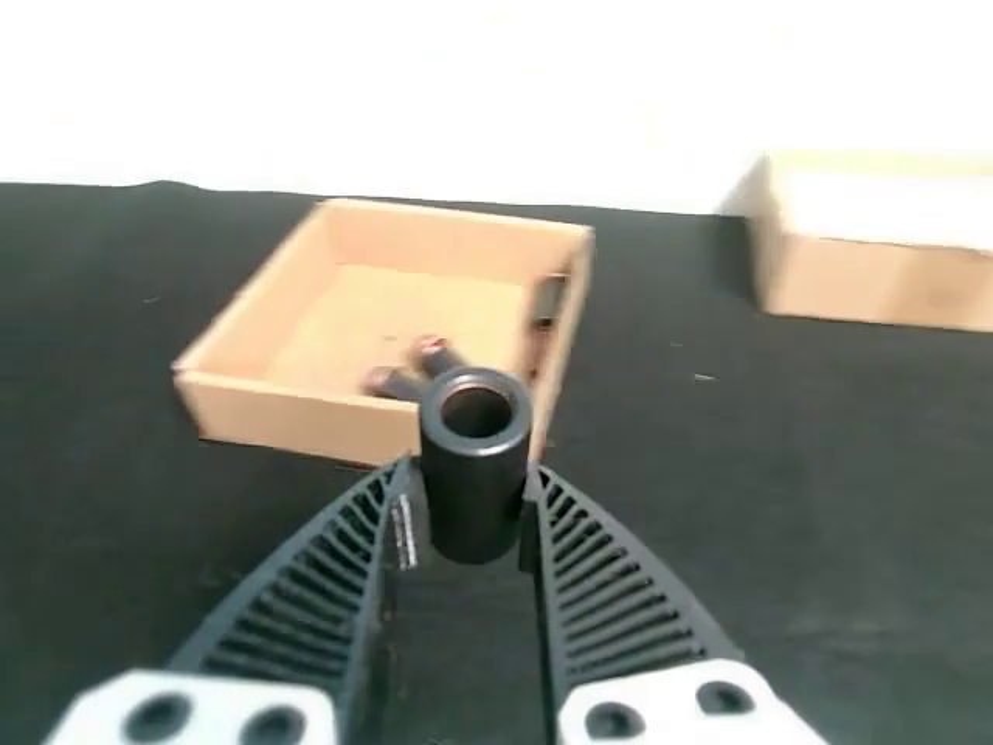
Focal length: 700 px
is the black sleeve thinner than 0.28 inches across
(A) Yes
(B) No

B

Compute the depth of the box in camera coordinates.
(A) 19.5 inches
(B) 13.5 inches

B

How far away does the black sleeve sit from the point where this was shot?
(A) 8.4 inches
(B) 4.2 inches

B

